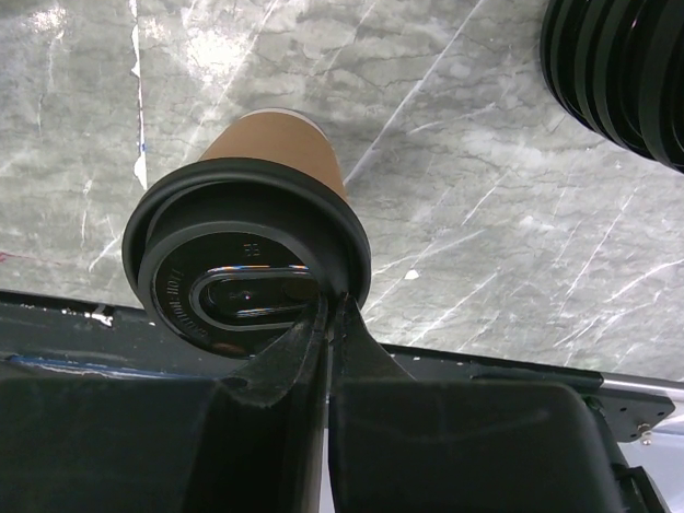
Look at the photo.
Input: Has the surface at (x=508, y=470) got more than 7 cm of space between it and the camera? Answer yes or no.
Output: No
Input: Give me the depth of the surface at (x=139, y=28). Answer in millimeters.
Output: 196
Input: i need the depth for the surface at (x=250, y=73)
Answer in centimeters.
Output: 20.9
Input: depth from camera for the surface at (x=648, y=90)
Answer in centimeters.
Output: 13.2
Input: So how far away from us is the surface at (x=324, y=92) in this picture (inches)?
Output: 8.5
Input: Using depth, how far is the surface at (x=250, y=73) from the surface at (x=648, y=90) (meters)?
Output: 0.165
